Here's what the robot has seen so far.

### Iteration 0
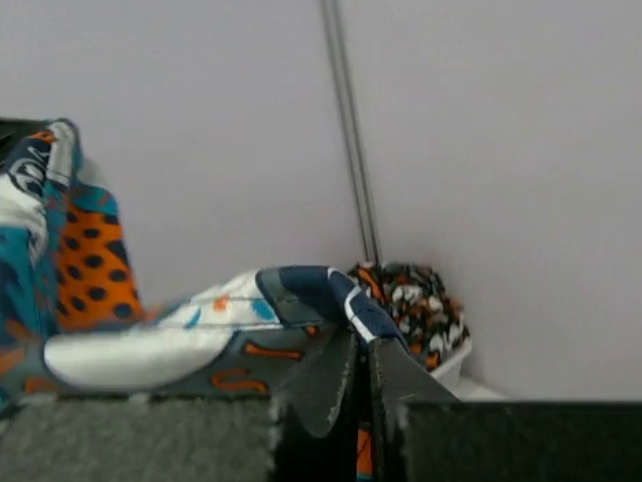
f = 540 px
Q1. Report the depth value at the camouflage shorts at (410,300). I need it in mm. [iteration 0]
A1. It's about 1012 mm away.


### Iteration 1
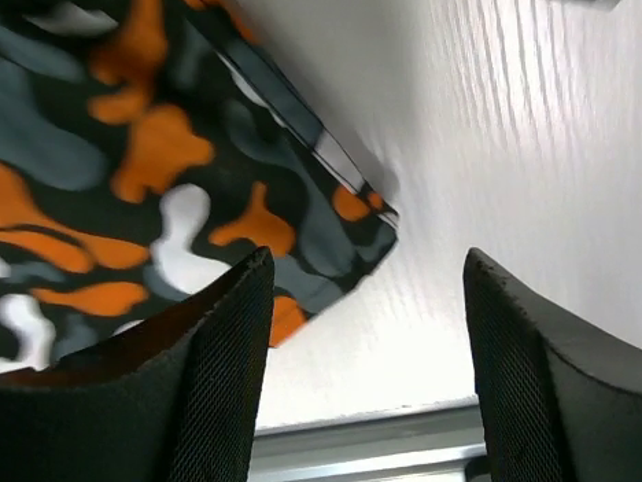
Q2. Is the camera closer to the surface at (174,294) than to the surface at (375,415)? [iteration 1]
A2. Yep

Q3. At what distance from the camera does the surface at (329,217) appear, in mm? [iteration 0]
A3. Close to 1138 mm.

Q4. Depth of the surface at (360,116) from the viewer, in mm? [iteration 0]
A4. Around 1066 mm.

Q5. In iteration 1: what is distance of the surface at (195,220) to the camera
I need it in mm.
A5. Its depth is about 209 mm.

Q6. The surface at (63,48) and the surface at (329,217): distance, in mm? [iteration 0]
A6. Best guess: 561 mm.

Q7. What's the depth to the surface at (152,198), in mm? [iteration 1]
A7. It's 203 mm away.

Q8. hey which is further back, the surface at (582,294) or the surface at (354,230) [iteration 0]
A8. the surface at (354,230)

